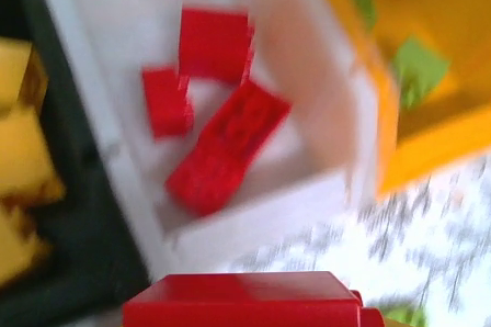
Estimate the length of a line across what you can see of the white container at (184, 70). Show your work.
Actual span ≈ 11.8 cm
Opposite edges: (86, 106), (334, 18)
Span in the image = √((334 − 86)² + (106 − 18)²) = 263 px
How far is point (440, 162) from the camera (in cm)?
23.4
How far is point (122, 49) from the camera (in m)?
0.26
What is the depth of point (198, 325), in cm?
6.7
